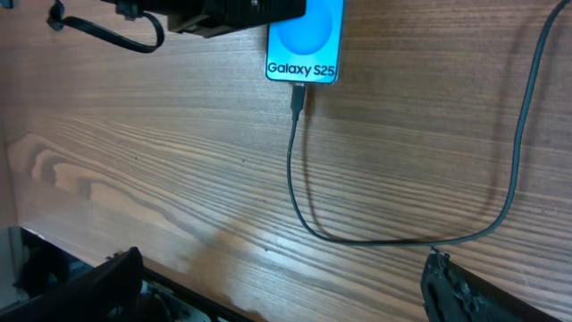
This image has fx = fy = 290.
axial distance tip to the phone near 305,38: 22.0 cm
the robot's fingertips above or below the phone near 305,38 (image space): below
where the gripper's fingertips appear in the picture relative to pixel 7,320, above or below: above
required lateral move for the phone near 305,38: right
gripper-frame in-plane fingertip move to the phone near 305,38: right 1.9 cm / up 6.2 cm
